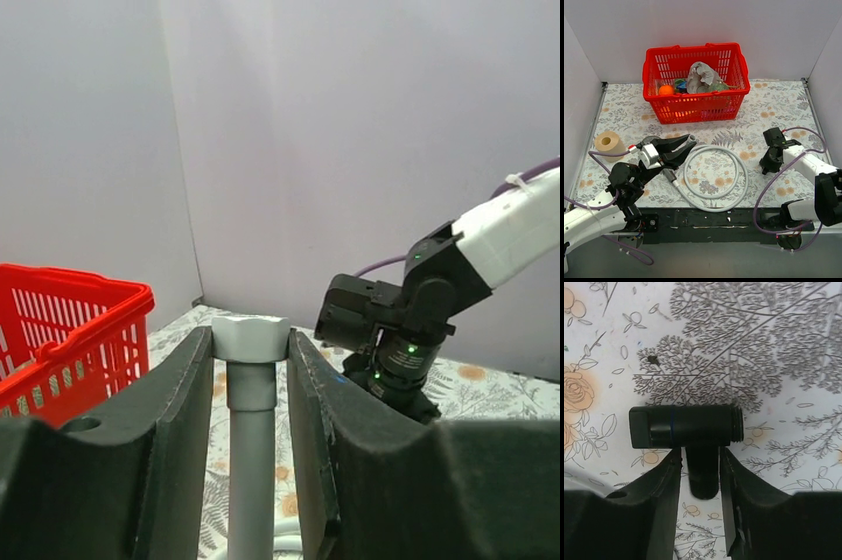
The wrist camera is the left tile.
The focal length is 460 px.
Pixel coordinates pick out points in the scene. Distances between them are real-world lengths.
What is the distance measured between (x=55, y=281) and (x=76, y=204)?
22.9cm

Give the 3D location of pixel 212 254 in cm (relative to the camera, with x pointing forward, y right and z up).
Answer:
(101.6, -15.0, 5.6)

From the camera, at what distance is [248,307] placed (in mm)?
1019

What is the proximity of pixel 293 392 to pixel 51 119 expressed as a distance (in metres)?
0.753

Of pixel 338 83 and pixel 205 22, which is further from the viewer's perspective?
pixel 205 22

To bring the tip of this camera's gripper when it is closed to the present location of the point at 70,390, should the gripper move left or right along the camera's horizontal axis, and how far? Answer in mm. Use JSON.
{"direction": "left", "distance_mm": 197}

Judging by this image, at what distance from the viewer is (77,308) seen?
585 mm

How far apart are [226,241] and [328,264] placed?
0.237 metres

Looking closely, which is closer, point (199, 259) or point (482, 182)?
point (482, 182)

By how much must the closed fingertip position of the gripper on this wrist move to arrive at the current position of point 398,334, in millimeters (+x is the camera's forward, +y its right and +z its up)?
(284, 120, -31)

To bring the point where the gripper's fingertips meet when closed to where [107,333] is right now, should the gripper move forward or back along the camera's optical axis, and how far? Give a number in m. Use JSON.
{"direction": "forward", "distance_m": 0.307}

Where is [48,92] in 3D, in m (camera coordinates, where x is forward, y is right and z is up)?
(0.697, -0.364, 0.296)

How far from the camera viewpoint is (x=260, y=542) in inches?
5.47

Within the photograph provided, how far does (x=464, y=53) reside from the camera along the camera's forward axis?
24.91 inches

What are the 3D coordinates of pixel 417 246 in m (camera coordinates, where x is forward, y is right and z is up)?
(0.448, 0.132, 0.032)

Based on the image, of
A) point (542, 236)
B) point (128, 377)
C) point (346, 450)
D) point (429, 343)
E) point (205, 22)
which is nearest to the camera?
point (346, 450)

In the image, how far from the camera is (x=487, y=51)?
61.9cm

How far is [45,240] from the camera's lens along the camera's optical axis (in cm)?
72.8

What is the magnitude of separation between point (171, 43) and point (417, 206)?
552 millimetres

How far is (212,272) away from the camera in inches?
40.84

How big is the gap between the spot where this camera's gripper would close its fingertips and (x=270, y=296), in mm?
828

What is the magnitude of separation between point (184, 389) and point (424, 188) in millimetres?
702

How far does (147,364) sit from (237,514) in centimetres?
42.6

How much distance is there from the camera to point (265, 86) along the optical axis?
0.797m

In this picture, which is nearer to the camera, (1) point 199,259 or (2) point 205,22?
(2) point 205,22

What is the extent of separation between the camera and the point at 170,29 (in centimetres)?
84.9

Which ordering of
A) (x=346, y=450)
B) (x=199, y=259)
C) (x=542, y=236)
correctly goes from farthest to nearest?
(x=199, y=259) → (x=542, y=236) → (x=346, y=450)
